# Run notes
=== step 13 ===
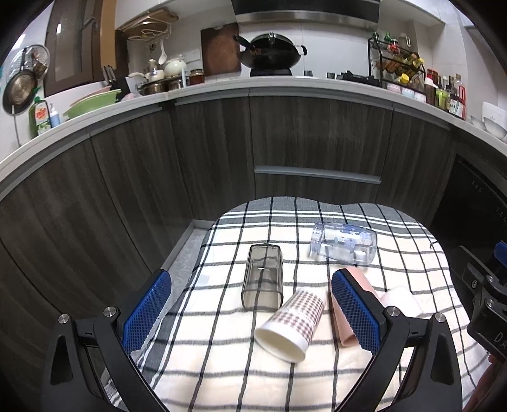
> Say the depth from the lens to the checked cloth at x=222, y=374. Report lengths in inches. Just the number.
7.6
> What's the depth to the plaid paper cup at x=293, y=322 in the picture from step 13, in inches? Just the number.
7.8
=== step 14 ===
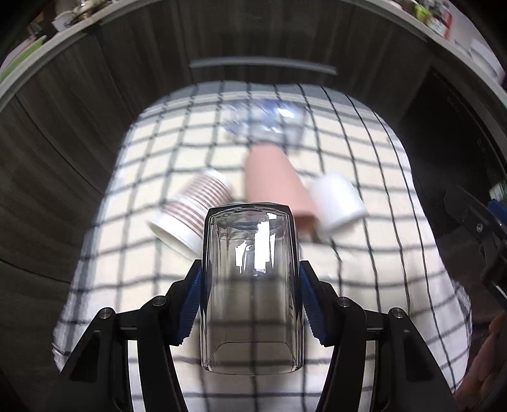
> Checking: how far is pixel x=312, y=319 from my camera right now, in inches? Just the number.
3.1
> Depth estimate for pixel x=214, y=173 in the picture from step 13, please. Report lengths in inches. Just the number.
35.6
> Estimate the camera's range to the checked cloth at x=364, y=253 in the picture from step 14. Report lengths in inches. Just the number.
9.0
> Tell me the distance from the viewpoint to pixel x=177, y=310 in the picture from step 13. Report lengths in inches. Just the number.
10.9
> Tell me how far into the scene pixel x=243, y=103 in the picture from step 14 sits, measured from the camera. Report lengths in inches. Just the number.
10.0
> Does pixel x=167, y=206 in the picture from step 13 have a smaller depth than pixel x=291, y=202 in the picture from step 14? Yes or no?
No.
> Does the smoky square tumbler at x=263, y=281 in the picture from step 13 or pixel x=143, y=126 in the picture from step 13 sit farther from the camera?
pixel x=143, y=126 in the picture from step 13
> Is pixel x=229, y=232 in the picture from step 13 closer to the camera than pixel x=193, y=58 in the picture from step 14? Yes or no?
Yes.
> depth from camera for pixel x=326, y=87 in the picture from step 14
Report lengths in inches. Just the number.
25.4
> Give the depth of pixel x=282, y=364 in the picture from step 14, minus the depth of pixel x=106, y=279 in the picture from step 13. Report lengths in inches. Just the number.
-16.8
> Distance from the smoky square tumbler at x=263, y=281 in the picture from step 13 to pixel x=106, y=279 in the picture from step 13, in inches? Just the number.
22.8
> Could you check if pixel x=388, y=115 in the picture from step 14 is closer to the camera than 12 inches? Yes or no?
No.
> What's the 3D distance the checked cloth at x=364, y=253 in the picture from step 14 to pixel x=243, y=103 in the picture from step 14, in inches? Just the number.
10.8
